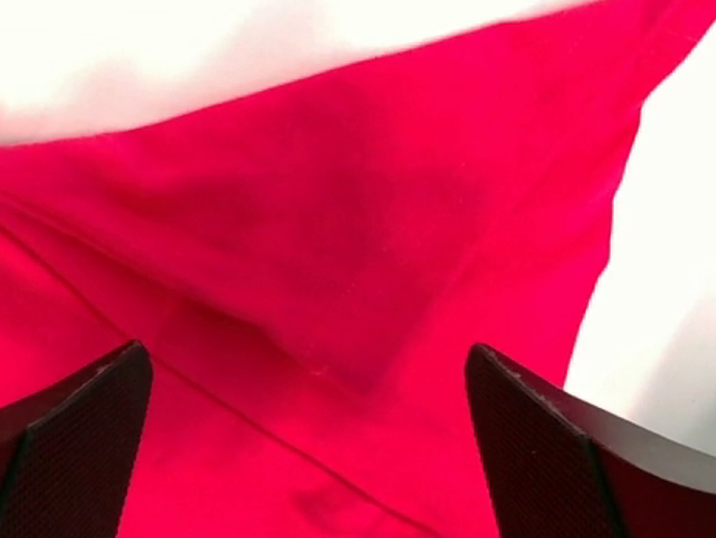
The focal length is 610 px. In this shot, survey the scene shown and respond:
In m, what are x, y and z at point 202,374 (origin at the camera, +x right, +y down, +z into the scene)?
(-0.043, 0.029, 0.163)

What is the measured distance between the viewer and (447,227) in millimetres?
182

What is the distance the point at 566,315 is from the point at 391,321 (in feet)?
0.204

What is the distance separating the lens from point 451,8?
0.173 metres

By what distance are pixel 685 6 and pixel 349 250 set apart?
130 millimetres

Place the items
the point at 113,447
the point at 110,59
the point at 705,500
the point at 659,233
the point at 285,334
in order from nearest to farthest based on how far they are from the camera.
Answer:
the point at 705,500 < the point at 113,447 < the point at 110,59 < the point at 285,334 < the point at 659,233

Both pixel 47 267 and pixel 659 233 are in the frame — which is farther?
pixel 659 233

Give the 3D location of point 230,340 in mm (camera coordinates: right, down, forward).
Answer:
(-35, 20, 164)

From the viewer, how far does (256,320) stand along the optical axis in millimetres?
166

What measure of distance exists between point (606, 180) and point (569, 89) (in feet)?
0.106

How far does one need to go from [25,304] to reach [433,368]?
4.59 inches

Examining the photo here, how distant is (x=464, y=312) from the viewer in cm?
19.0

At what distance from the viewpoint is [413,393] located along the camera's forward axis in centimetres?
18.8

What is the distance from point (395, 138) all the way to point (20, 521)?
12.9cm

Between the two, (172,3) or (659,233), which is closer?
(172,3)

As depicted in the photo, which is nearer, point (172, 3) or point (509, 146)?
point (172, 3)

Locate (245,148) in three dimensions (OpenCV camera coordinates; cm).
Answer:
(-2.9, -3.1, 15.7)

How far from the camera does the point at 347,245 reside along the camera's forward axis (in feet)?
0.565

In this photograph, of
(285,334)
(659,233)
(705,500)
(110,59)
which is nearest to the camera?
(705,500)

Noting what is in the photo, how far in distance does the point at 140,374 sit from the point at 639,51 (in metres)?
0.174

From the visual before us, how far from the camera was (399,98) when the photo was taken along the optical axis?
170 millimetres

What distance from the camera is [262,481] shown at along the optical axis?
0.175 meters

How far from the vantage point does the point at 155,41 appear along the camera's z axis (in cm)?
14.7
